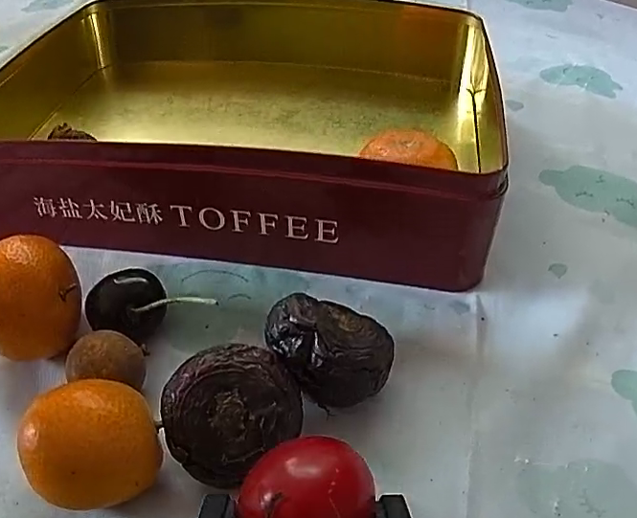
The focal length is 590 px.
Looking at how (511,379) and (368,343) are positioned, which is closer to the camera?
(368,343)

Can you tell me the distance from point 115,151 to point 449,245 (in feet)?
0.39

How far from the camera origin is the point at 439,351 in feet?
0.63

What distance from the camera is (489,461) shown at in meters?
0.16

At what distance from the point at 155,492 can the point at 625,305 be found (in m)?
0.18

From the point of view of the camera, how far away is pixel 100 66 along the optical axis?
1.169ft

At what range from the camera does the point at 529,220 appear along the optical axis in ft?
0.81

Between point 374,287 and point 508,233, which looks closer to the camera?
point 374,287

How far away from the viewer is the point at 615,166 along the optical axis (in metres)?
0.29

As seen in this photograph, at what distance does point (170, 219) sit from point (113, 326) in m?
0.05

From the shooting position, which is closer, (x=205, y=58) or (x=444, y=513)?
(x=444, y=513)

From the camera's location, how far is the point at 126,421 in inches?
5.51

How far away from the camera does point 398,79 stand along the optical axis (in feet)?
1.11

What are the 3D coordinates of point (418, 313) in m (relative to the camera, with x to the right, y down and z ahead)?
(0.035, 0.019, 0.205)

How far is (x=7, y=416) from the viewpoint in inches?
6.68

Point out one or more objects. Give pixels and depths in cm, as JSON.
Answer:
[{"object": "tin", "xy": [229, 219], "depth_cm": 20.9}, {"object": "dark stemmed fruit", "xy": [124, 301], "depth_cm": 18.3}, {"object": "small brown fruit", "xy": [103, 360], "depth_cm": 16.2}]

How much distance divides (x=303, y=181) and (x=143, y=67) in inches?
8.65

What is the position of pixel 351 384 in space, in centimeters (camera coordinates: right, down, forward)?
(0.9, 3.4, 16.0)
